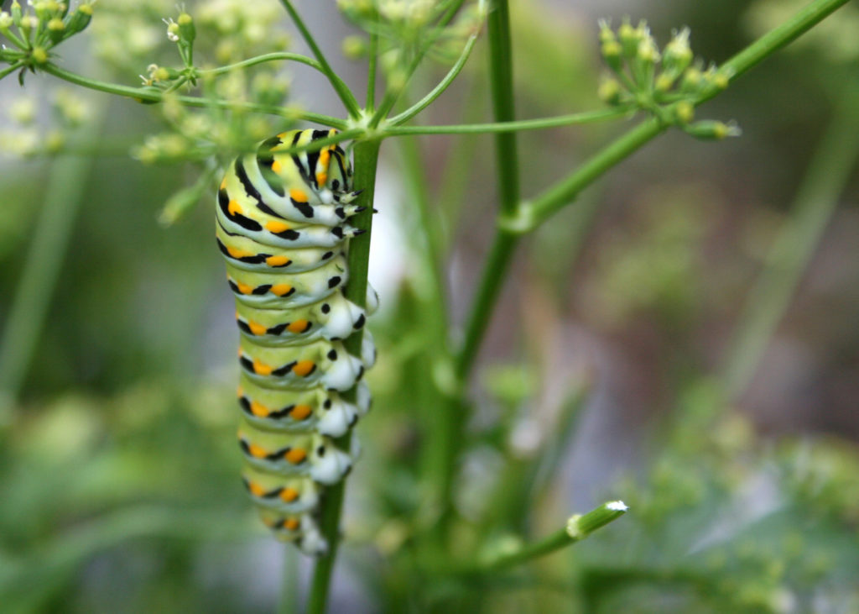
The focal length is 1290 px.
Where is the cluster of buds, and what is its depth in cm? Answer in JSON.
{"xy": [659, 77], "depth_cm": 12.7}
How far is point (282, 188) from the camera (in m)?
0.133
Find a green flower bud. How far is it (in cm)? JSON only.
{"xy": [712, 130], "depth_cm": 12.4}
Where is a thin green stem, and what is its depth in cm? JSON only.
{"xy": [189, 100], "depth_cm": 11.8}
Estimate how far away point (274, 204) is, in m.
0.133
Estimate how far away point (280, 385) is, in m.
0.146
